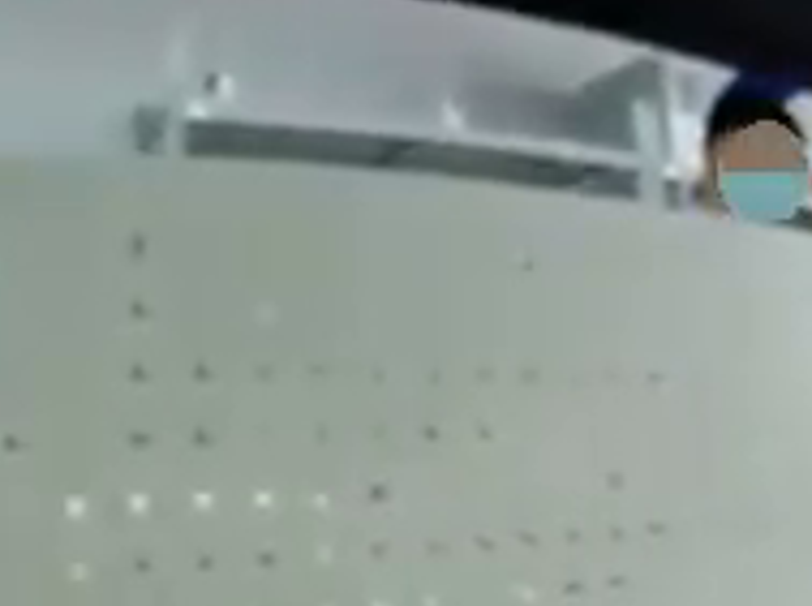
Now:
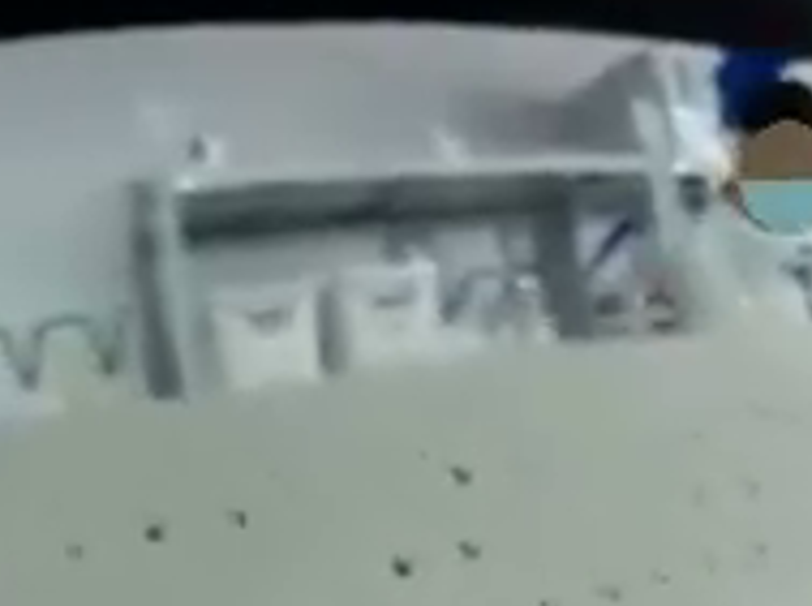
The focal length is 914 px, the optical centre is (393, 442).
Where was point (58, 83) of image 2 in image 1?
[85, 5]
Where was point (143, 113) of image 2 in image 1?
[165, 45]
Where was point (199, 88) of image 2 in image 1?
[220, 29]
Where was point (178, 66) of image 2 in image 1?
[203, 5]
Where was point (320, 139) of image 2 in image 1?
[327, 94]
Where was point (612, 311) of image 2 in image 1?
hidden
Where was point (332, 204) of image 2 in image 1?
[335, 149]
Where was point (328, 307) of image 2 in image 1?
hidden
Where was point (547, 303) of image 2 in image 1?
hidden
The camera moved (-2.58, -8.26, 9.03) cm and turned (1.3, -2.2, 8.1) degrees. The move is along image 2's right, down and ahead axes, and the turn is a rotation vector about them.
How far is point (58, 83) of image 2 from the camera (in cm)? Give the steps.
In image 1: (85, 5)
Lens distortion: too large to triangulate
Depth: about 256.5 cm
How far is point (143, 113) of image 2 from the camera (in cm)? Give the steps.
In image 1: (165, 45)
Lens distortion: too large to triangulate
Depth: about 262.9 cm
